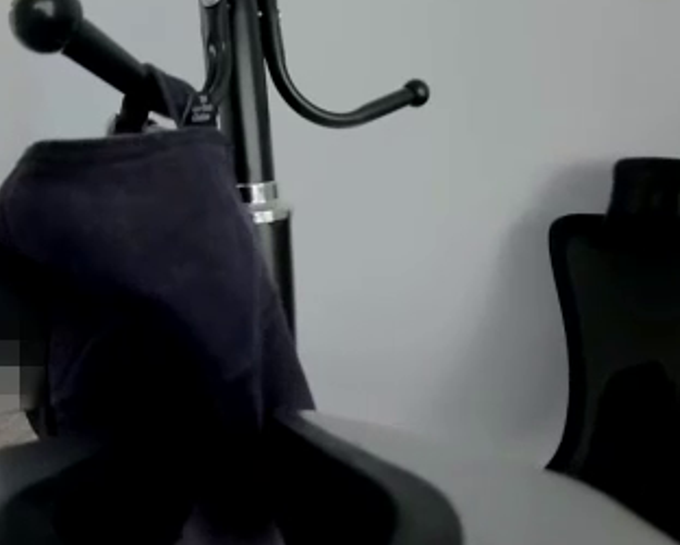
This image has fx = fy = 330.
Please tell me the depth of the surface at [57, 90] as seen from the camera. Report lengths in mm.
865 millimeters

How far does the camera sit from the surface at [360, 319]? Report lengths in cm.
88.1 centimeters

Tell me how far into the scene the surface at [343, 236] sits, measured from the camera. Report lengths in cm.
83.1 centimeters

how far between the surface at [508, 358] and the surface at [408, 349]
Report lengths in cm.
24.6 centimeters

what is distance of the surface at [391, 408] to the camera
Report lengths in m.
0.932 meters

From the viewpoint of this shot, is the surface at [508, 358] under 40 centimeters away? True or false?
False

